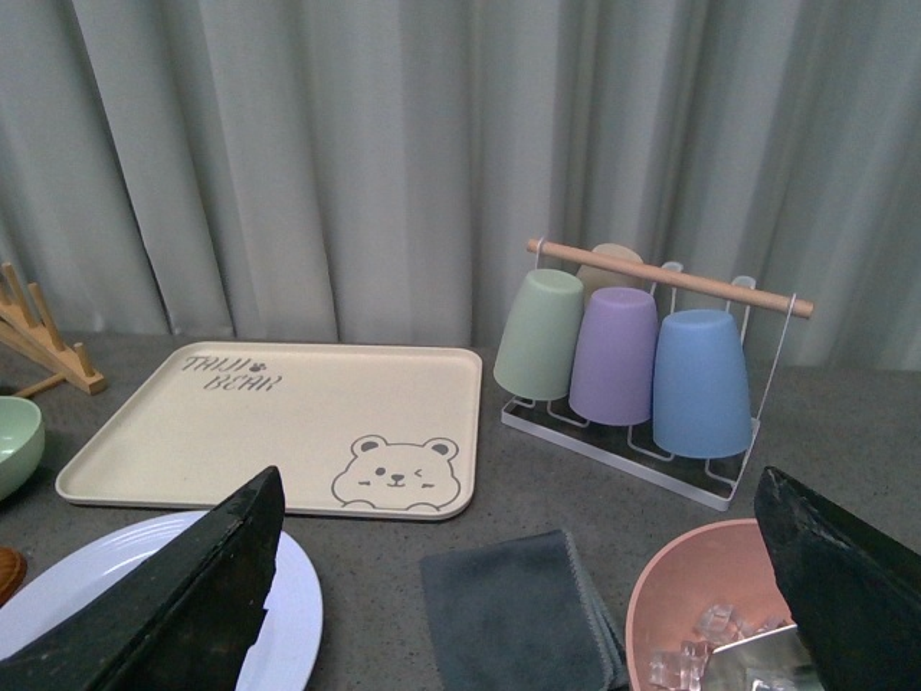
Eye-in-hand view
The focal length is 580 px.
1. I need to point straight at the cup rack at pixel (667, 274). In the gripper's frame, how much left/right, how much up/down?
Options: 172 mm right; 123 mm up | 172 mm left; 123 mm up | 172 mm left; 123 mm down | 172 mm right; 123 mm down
172 mm right; 123 mm down
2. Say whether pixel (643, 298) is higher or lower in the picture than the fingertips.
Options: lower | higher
higher
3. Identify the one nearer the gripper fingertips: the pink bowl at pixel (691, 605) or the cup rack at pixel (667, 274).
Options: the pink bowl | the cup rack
the pink bowl
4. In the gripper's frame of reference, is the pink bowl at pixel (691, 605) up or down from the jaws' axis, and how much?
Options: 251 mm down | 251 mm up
251 mm down
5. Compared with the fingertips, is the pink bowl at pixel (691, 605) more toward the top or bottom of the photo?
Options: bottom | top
bottom
